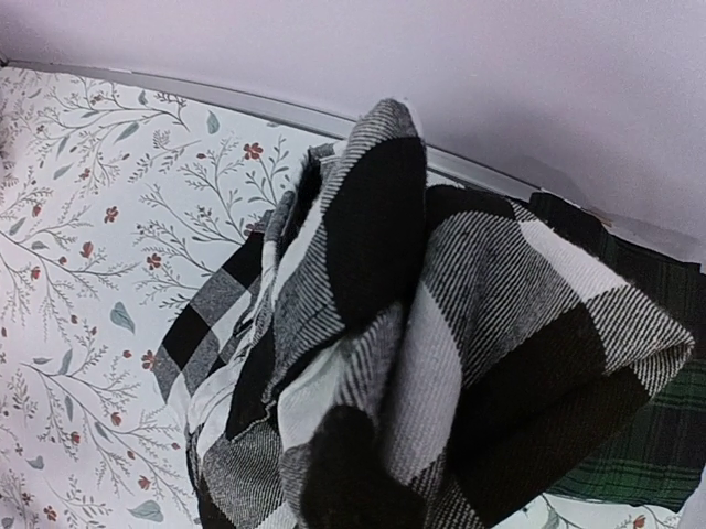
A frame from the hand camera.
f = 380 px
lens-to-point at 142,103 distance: 33.4 cm
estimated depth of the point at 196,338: 22.5 cm
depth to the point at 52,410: 24.1 cm
